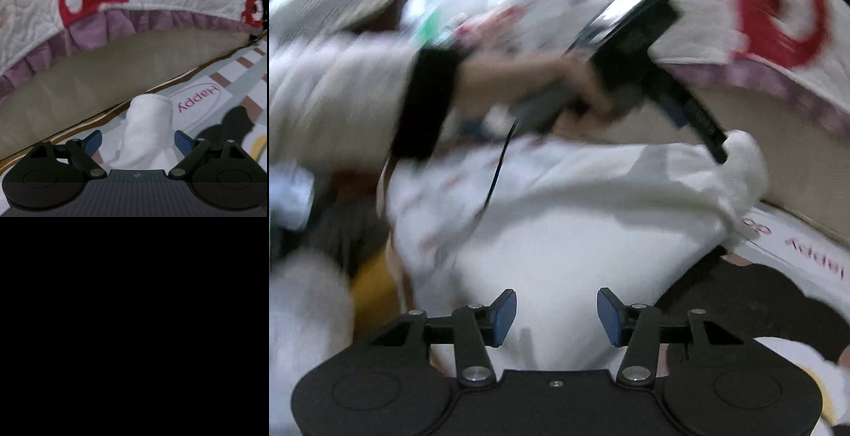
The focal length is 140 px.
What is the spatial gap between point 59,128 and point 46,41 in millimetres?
215

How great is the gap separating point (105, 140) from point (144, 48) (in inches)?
8.53

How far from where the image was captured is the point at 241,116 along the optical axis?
10.71 inches

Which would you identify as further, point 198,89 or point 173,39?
point 198,89

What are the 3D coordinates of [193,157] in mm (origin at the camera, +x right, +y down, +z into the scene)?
(35, 29, 73)

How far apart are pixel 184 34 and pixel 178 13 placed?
59 millimetres

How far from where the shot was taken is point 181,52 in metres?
0.27

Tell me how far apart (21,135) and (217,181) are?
39.9cm

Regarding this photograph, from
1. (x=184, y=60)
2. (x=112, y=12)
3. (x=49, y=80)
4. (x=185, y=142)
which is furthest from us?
(x=184, y=60)

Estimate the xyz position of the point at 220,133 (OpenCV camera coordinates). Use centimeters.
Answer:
(19.7, 5.8, 26.4)

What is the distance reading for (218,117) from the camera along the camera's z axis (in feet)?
0.95

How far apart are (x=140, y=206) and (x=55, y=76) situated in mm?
236

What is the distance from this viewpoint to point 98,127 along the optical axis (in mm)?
331

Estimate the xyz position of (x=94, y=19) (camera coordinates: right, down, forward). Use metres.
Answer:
(-0.057, -0.124, 0.159)

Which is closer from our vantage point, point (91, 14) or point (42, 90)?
point (91, 14)

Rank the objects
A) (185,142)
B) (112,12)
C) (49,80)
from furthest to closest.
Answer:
(49,80) > (112,12) > (185,142)

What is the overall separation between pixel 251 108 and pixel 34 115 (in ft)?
1.80

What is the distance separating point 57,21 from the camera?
5.65 inches

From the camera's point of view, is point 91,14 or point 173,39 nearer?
point 91,14

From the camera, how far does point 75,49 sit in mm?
187

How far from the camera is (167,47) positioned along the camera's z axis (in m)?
0.25

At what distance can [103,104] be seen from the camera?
0.996 ft

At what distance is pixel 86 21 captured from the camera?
0.16 meters
